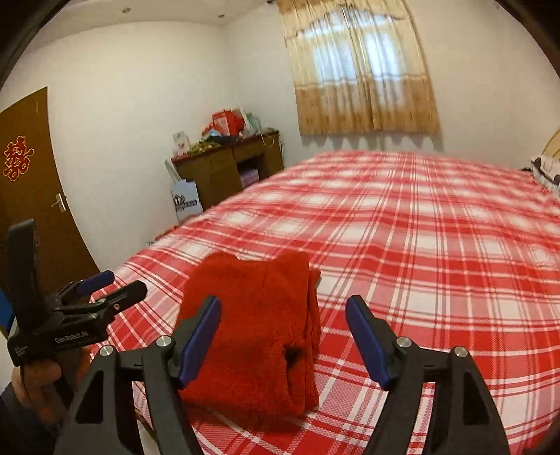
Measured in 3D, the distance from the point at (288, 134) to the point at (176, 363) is 264.0 centimeters.
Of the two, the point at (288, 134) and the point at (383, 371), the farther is the point at (288, 134).
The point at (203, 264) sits 35.1 centimeters from the camera.
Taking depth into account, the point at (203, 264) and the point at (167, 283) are 12.2 centimeters apart.
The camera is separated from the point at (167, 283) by 39.3 centimeters.
